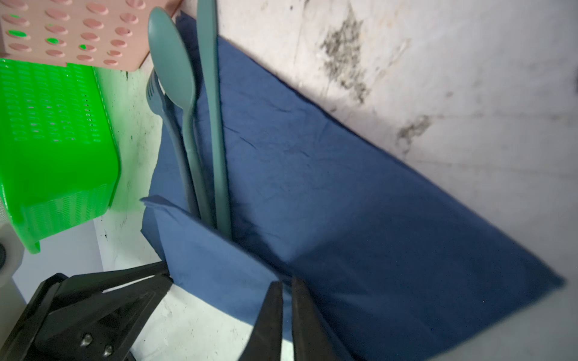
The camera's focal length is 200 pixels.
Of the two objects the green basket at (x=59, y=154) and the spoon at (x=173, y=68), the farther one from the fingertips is the green basket.
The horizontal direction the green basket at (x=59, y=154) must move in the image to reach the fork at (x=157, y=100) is right.
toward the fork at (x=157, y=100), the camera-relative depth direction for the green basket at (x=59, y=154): closer
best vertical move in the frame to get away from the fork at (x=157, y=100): down
